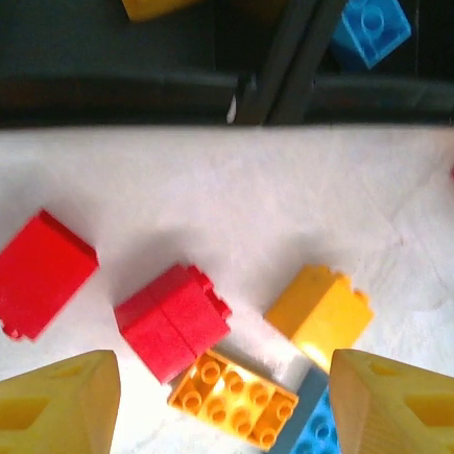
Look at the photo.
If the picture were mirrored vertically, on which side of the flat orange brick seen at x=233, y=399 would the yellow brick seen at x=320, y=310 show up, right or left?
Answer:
right
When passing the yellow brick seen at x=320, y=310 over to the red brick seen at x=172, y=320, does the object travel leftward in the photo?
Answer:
yes
